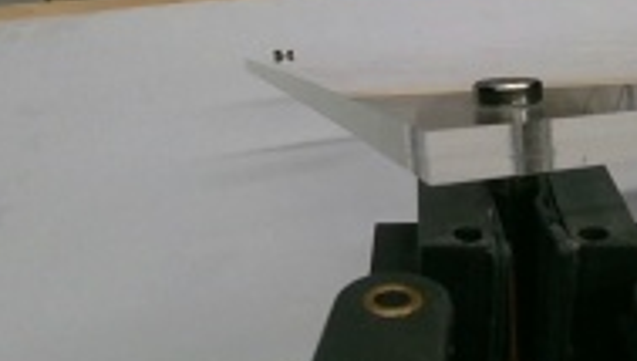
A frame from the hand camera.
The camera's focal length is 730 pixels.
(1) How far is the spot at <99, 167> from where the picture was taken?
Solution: The spot at <99, 167> sits about 32.0 centimetres away.
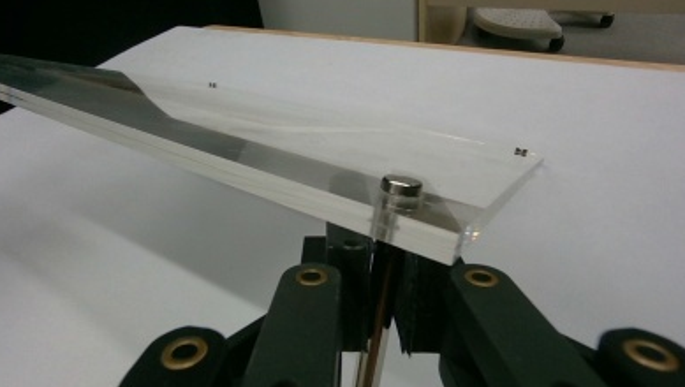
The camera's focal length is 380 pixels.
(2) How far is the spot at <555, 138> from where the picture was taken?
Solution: The spot at <555, 138> sits about 28.6 centimetres away.
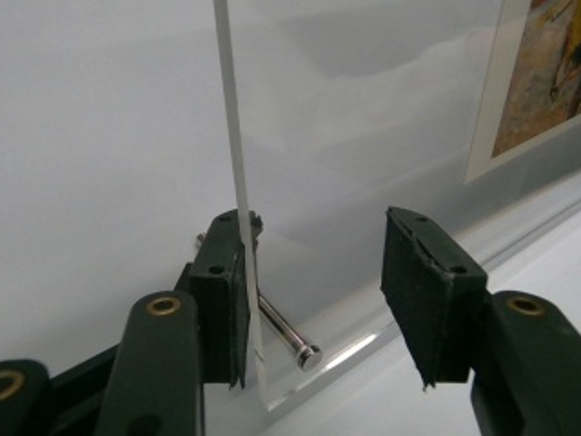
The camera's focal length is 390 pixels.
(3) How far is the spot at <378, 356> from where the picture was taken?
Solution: The spot at <378, 356> sits about 14.5 centimetres away.
